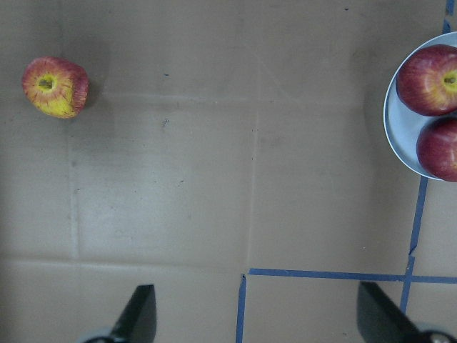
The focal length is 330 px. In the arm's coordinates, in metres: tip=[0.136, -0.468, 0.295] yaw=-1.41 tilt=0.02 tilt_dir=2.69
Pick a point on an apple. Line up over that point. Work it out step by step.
Apple: at (54, 82)
Spot straight below the gripper: (243, 188)
Error right in the image ≈ -0.213 m
Error up in the image ≈ 0.138 m
Image right, in the arm's axes = (cos(yaw), sin(yaw)) = (cos(-1.41), sin(-1.41)) = (0.160, -0.987)
Image up, in the arm's axes = (-sin(yaw), cos(yaw)) = (0.987, 0.160)
Move = error right × image right + error up × image up = -0.213 × (0.160, -0.987) + 0.138 × (0.987, 0.160) = (0.102, 0.232) m
New position = tip + move = (0.136, -0.468) + (0.102, 0.232) = (0.238, -0.236) m
Distance to move = √(0.102² + 0.232²) = 0.253 m
Lined up already (within 0.02 m)? 0.253 ≥ 0.02, so no
